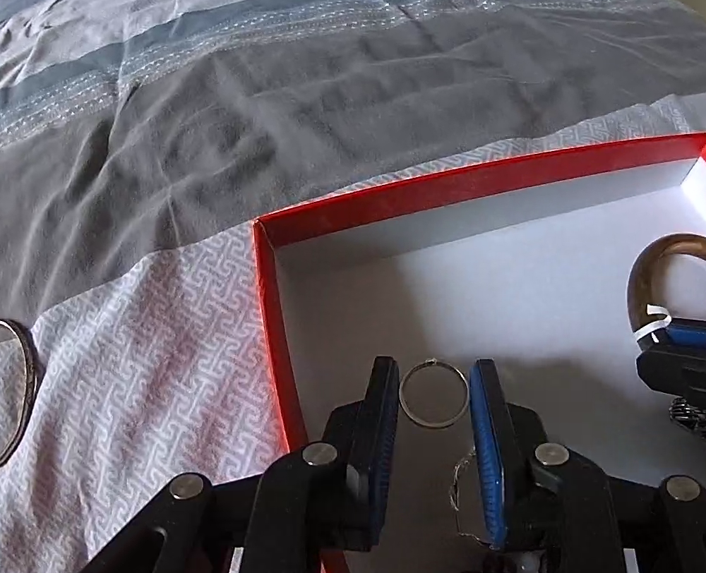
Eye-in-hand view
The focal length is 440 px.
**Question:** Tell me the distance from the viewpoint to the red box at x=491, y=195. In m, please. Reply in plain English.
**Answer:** From the lens, the red box at x=491, y=195 is about 0.146 m away.

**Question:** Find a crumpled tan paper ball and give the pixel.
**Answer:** I can't spot any crumpled tan paper ball.

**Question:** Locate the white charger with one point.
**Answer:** The camera can't see the white charger from here.

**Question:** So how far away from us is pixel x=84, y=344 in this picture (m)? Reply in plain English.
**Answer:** The range from the camera to pixel x=84, y=344 is 0.145 m.

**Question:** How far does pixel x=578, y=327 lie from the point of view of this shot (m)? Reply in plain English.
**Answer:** The camera's distance to pixel x=578, y=327 comes out to 0.141 m.

